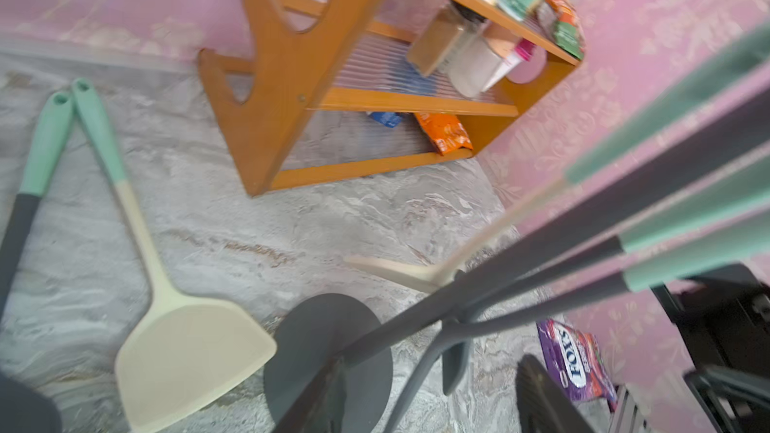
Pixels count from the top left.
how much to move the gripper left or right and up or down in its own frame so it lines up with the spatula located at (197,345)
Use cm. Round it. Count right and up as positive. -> (-19, -13)
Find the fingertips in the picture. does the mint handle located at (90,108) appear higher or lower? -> higher
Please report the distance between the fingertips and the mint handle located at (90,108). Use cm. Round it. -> 41
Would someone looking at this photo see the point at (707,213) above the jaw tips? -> yes
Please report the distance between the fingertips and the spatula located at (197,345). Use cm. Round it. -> 26
